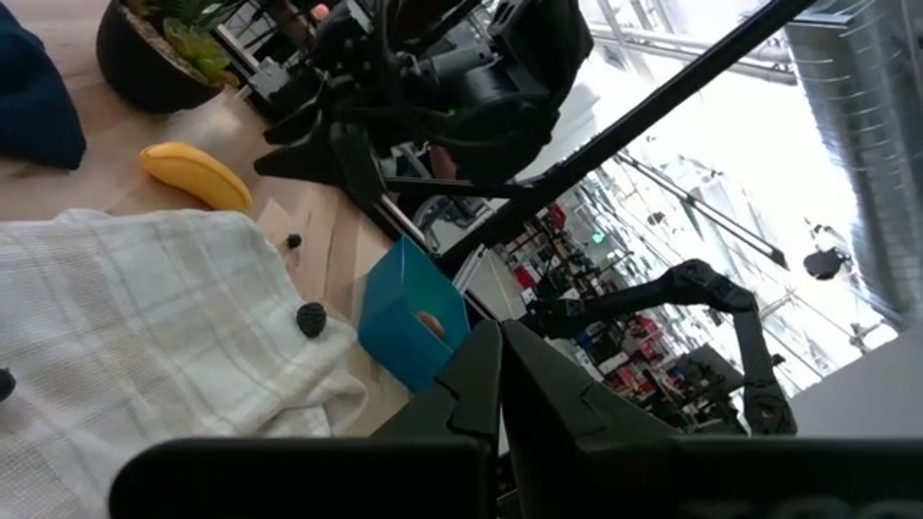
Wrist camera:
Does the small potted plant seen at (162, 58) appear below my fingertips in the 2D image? Nope.
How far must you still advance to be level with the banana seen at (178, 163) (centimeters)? 28.2cm ahead.
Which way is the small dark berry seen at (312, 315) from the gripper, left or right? Left.
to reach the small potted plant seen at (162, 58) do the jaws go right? Nope
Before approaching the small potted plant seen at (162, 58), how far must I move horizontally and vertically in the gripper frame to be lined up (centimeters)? The gripper should go 26.7cm left and 8.6cm up.
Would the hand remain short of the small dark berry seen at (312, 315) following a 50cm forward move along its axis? Nope
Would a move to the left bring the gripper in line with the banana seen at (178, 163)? Yep
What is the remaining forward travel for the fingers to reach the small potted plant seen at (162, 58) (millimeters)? That'd be 331mm.
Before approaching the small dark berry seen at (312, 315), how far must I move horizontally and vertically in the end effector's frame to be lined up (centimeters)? Go 13.1cm left and 10.8cm down.
